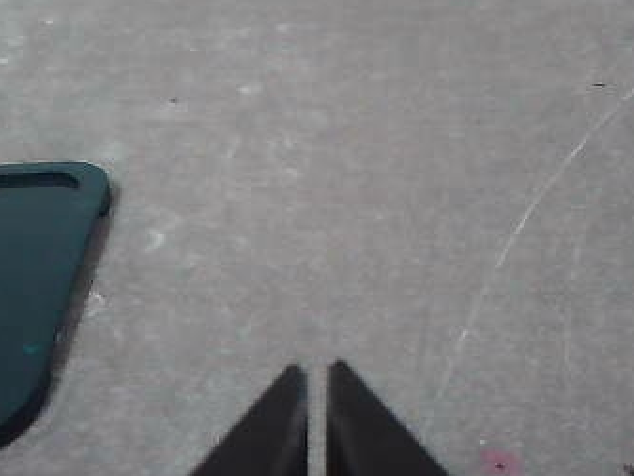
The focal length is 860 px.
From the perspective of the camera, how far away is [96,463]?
0.266 metres

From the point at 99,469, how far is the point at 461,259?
156 millimetres

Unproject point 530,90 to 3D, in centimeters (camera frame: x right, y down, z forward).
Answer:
(11.3, -7.8, 45.3)

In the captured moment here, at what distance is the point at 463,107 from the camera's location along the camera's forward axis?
0.439 m

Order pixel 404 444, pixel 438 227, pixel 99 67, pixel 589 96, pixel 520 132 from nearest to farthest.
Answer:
pixel 404 444
pixel 438 227
pixel 520 132
pixel 589 96
pixel 99 67

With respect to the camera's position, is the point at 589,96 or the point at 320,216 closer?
the point at 320,216

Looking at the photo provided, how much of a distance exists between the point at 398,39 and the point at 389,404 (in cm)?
29.2

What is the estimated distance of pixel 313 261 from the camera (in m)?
0.341

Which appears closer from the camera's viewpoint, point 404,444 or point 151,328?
point 404,444

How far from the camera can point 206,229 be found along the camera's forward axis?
1.186 ft

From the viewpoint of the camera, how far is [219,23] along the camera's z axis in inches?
21.37

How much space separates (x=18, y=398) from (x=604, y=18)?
1.354 ft

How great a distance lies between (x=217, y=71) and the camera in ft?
1.591

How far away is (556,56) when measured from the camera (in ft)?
1.589

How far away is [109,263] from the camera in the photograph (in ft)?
1.129

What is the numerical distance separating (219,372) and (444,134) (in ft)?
0.604

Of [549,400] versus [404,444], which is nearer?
[404,444]

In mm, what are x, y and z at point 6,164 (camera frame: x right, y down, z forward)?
(-144, -34, 398)

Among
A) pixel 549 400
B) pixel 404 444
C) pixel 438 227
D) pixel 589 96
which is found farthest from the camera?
pixel 589 96

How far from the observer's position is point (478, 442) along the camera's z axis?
0.266 m

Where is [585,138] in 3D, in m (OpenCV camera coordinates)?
(0.128, -0.048, 0.410)

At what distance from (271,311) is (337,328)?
0.027 metres

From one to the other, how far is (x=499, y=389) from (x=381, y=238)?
0.297 ft
